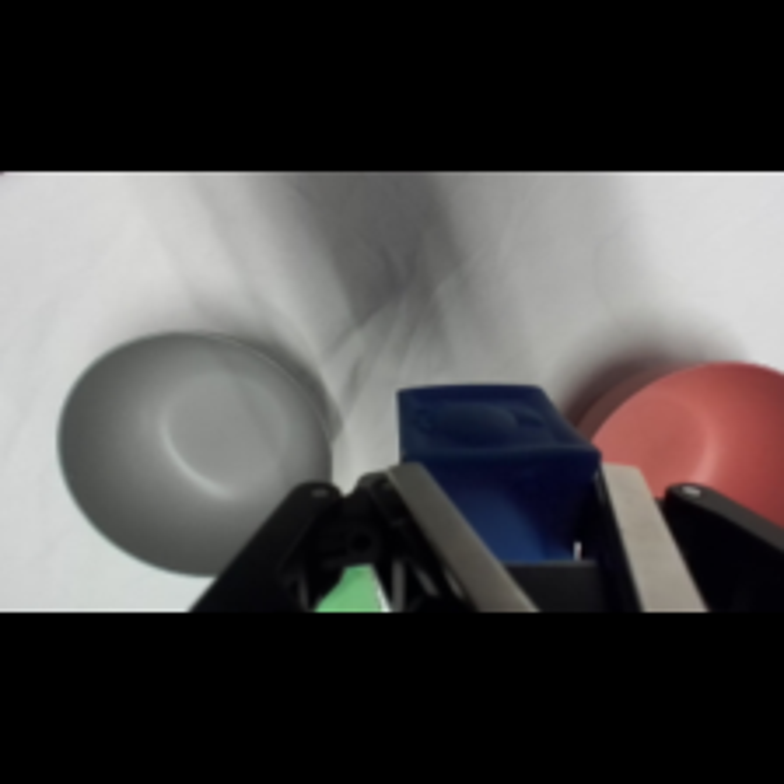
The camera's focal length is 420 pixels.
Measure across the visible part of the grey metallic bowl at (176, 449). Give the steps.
Actual span: about 16.1 cm
Edge pixels: (96, 521), (276, 365)
Span in pixels = sqrt((276 - 96)^2 + (521 - 365)^2) = 238 px
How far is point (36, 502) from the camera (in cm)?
34.8
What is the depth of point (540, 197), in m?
0.292
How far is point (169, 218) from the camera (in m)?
0.291
